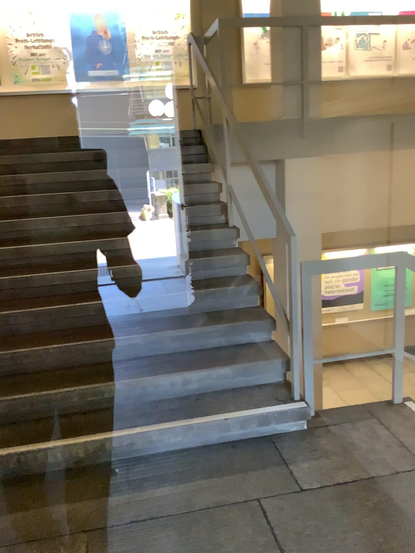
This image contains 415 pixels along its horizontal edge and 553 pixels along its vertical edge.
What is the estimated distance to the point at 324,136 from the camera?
4921mm

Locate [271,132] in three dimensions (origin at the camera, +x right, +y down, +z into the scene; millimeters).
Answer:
(615, -1388, 4730)

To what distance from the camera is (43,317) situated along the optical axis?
1.37 metres

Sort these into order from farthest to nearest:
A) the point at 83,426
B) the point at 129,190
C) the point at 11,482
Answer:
the point at 129,190
the point at 83,426
the point at 11,482

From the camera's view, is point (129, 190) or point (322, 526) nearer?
point (322, 526)

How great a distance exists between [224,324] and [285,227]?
34.5 inches

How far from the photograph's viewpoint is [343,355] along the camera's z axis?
9.79ft

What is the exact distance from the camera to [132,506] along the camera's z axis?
226cm

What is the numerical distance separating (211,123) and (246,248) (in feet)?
4.88

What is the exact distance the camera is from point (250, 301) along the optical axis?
3449mm

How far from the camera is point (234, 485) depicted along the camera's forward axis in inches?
93.7

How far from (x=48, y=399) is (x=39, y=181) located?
6.16 ft

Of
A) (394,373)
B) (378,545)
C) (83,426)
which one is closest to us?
(378,545)

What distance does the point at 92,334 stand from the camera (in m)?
1.45

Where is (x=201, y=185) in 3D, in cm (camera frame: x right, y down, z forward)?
(-5, -81, 439)

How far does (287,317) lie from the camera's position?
9.70 ft

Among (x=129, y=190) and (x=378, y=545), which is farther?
(x=129, y=190)

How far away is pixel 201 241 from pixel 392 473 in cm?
216

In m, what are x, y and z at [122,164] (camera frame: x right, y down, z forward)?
(-0.81, -1.07, 4.72)

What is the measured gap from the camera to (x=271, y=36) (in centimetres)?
459

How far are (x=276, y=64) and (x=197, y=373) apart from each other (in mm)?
3175

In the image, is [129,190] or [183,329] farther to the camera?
[129,190]

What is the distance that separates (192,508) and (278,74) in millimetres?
3922
